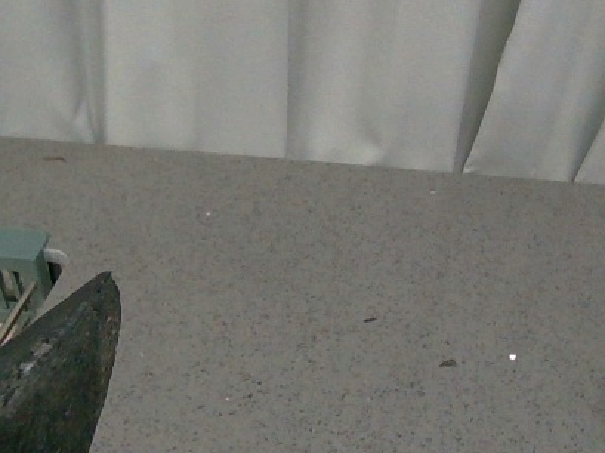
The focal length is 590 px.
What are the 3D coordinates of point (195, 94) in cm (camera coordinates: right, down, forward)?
(-11.4, -14.3, 62.8)

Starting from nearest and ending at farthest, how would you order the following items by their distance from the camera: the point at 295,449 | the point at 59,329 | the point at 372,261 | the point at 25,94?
the point at 59,329
the point at 295,449
the point at 372,261
the point at 25,94

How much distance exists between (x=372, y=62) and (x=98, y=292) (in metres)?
0.538

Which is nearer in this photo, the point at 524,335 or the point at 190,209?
the point at 524,335

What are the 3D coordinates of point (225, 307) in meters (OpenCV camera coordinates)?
(-0.061, 0.064, 0.478)

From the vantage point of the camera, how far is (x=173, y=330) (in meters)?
0.456

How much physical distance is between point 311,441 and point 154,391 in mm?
112

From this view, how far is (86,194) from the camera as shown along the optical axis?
1.945 feet

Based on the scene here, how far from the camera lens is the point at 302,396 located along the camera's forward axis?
1.361 feet

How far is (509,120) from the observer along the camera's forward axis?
23.94 inches

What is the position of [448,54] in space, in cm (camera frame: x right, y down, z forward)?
(14.4, -16.9, 56.8)

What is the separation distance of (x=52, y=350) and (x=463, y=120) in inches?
23.62

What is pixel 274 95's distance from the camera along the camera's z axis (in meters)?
0.616

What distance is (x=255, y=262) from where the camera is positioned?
0.523m

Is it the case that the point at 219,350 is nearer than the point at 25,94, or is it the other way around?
the point at 219,350

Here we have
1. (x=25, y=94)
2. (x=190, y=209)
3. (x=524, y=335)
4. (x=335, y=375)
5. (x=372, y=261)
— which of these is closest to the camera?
(x=335, y=375)

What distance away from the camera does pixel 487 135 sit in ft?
2.045

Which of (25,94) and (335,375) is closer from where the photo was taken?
(335,375)

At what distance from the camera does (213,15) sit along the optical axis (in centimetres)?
56.8

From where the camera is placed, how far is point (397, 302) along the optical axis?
0.490 metres

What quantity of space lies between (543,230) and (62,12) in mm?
535

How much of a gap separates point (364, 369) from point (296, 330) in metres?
0.061

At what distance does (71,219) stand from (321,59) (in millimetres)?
292
